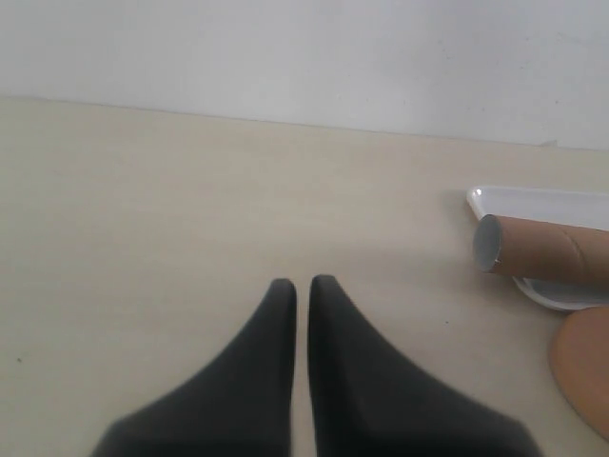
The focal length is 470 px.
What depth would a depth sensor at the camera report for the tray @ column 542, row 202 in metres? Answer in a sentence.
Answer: From the lens, the tray @ column 542, row 202 is about 0.536 m away.
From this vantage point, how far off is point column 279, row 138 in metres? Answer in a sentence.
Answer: The camera depth at point column 279, row 138 is 0.643 m.
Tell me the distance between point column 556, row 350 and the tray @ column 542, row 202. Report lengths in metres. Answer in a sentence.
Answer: Between point column 556, row 350 and the tray @ column 542, row 202, the distance is 0.238 m.
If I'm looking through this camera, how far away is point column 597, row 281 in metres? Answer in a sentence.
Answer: By my estimate, point column 597, row 281 is 0.381 m from the camera.
